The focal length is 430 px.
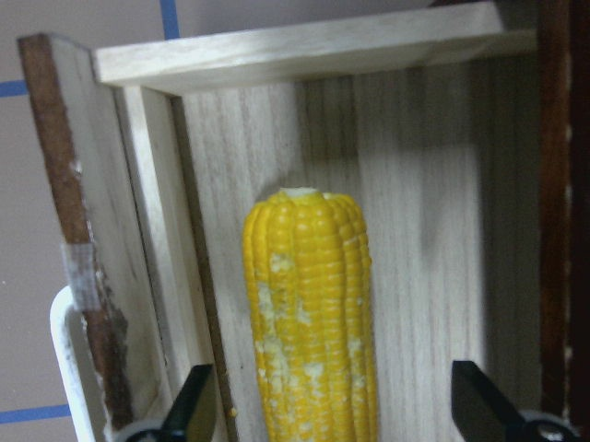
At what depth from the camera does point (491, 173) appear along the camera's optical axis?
191mm

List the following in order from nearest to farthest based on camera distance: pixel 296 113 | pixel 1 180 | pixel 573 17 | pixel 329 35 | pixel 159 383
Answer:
pixel 573 17
pixel 329 35
pixel 159 383
pixel 296 113
pixel 1 180

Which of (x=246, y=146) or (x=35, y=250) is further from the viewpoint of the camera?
(x=35, y=250)

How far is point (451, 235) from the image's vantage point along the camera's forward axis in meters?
0.196

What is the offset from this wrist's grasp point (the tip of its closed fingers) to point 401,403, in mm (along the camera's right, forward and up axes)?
(39, 52, -32)

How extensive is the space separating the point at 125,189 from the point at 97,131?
0.022 m

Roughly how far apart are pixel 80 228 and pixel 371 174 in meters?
0.120

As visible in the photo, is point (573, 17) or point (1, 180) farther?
point (1, 180)

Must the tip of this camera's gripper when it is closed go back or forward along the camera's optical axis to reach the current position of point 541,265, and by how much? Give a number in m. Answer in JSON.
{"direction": "back", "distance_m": 0.041}

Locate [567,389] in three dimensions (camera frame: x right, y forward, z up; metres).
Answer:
(0.073, 0.116, -0.045)

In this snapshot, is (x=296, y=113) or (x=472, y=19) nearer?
(x=472, y=19)

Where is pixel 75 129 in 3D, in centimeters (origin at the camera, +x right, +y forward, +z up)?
(-6.0, 11.5, 2.5)

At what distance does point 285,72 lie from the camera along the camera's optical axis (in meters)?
0.155

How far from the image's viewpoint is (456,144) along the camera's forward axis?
0.619 ft

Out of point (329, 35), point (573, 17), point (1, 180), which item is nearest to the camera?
point (573, 17)

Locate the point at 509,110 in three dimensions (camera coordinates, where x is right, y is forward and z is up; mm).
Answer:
(92, 186, 49)

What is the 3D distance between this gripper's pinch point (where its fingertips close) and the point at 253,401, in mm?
64

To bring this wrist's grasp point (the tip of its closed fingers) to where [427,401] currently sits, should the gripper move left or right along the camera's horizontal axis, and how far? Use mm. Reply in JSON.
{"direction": "right", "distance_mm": 52}

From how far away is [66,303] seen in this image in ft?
0.531

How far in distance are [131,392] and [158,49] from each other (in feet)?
0.345

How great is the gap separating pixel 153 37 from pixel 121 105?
17.8cm

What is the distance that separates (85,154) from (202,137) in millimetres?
70

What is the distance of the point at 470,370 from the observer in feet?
0.451

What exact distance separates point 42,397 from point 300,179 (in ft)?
0.935

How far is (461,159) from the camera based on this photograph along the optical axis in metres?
0.190

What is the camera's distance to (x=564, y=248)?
0.360 ft

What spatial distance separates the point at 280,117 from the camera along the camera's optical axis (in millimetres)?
184
